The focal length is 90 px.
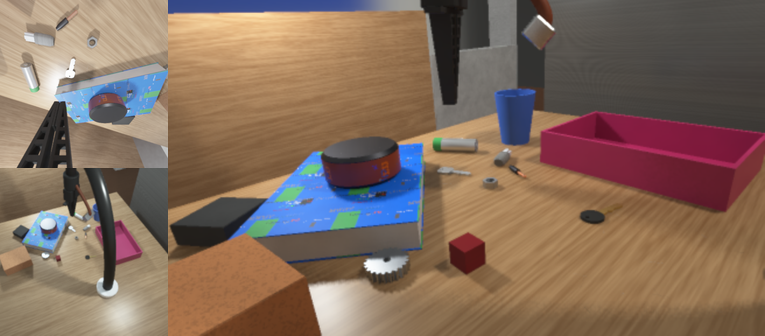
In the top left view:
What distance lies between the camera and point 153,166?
3.529ft

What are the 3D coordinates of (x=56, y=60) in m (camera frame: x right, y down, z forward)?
(-0.057, -0.048, 0.172)

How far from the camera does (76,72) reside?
0.194 metres

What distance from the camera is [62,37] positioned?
14.4 centimetres

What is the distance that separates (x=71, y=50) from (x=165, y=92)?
273 mm

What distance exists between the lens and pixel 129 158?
804mm

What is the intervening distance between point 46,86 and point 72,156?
0.548 metres

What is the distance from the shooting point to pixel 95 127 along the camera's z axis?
793mm

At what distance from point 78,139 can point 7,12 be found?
71.9cm

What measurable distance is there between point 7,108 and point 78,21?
0.610 meters

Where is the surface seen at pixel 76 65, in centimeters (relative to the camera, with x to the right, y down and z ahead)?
(-1.7, -4.0, 18.1)

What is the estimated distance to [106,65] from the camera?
0.185 m

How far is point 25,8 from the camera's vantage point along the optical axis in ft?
0.382

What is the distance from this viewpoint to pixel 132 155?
0.855 m

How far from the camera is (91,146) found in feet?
2.147

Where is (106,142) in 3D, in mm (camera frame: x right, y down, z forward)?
(186, 502, 760)
